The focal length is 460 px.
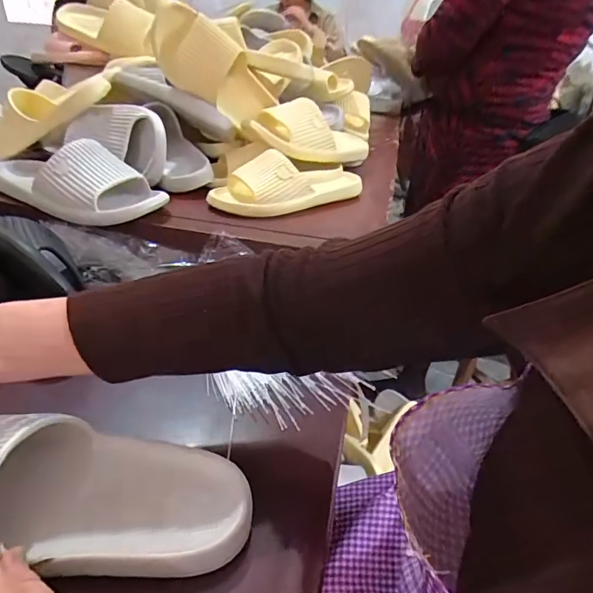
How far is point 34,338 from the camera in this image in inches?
12.04

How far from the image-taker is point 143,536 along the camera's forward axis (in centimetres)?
29.6

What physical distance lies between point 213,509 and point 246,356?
0.369 ft

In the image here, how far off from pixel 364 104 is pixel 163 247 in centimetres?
62.1

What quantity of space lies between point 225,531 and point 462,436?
17.5 centimetres

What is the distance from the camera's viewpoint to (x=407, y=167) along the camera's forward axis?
4.231 ft

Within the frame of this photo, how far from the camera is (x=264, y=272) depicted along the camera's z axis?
328 mm

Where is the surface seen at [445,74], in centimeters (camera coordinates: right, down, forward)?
(37.6, -56.3, 119.3)

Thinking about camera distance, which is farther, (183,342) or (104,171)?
(104,171)

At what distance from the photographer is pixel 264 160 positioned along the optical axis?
2.127 feet

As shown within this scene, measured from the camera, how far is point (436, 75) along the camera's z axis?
120.4cm

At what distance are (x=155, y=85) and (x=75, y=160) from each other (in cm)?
21.7

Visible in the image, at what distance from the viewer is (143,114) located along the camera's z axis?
67.1 centimetres

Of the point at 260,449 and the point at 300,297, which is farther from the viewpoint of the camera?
the point at 260,449

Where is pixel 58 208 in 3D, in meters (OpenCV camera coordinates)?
(-0.305, -0.111, 0.577)

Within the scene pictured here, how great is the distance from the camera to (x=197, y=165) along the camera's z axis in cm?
72.1

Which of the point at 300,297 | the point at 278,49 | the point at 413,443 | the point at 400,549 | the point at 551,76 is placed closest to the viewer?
the point at 413,443

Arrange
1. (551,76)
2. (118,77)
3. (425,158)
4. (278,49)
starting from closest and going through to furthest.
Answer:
(118,77)
(278,49)
(551,76)
(425,158)

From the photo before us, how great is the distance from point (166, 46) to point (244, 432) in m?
0.632

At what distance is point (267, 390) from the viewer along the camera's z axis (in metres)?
0.445

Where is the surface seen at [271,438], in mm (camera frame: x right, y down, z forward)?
(-23, 128, 404)

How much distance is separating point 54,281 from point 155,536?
0.917ft

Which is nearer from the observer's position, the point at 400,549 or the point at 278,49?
the point at 400,549
